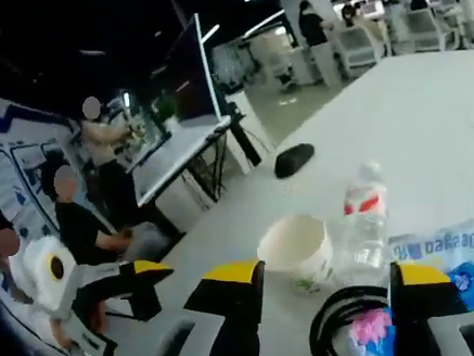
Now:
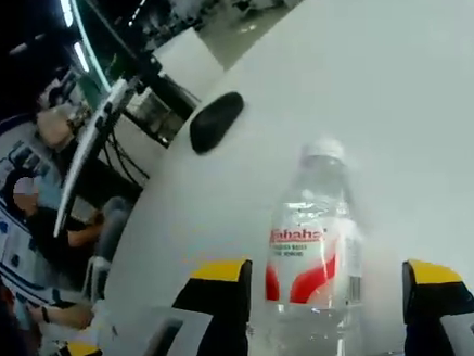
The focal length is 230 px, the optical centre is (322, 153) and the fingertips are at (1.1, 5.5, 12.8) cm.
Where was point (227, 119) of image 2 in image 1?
[302, 159]
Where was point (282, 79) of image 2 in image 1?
[341, 138]
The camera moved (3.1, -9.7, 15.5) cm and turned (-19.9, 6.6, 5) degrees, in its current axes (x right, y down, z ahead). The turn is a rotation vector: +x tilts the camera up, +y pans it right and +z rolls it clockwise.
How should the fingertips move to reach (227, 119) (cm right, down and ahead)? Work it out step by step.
Same point in image 1: (302, 159)
Lens distortion: too large to triangulate
Depth ≈ 28.5 cm
Right of the camera ≈ -12.7 cm
Down from the camera ≈ -4.4 cm
Offset = (right, down, depth) − fingertips = (-12.7, -4.4, 28.5) − (1.1, 5.5, 12.8) = (-13.8, -9.9, 15.7) cm
Between the fingers? no
